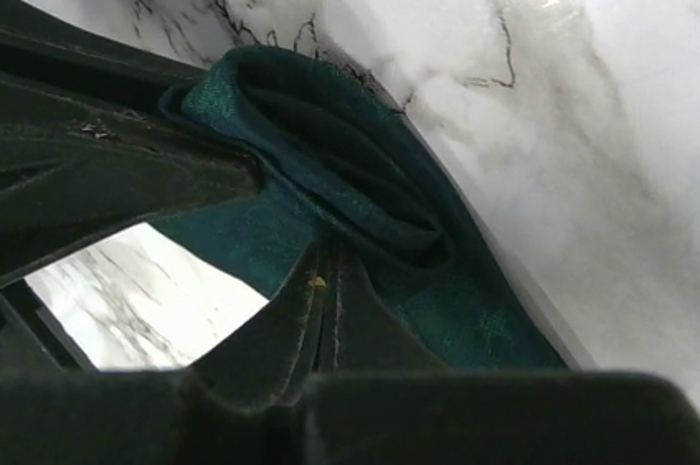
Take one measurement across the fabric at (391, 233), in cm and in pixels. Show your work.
Physical span ~ 9.2 cm
Opposite edges: (161, 100), (524, 310)
Apparent span = sqrt((524 - 161)**2 + (310 - 100)**2) = 419 px
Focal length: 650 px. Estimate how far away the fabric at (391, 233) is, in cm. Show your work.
Depth = focal length * physical span / apparent span = 650 * 9.2 / 419 = 14.3 cm
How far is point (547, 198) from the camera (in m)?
0.134
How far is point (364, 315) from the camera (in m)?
0.099
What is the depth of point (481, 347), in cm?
15.3
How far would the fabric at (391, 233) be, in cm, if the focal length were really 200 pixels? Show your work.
Depth = focal length * physical span / apparent span = 200 * 9.2 / 419 = 4.4 cm
